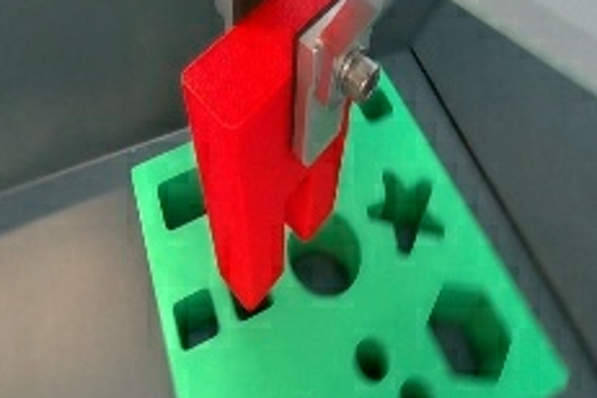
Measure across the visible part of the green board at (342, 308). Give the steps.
Real span ≈ 23.1 cm
Opposite edges: (171, 365), (498, 257)
Apparent span = √((498 - 171)² + (365 - 257)²) = 344 px
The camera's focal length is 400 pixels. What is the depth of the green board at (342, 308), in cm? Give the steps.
Distance from the camera = focal length · real span / apparent span = 400 · 23.1 / 344 = 26.9 cm
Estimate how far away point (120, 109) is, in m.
0.372
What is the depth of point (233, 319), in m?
0.269
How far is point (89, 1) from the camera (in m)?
0.319
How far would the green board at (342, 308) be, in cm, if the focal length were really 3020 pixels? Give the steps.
Distance from the camera = focal length · real span / apparent span = 3020 · 23.1 / 344 = 202.8 cm
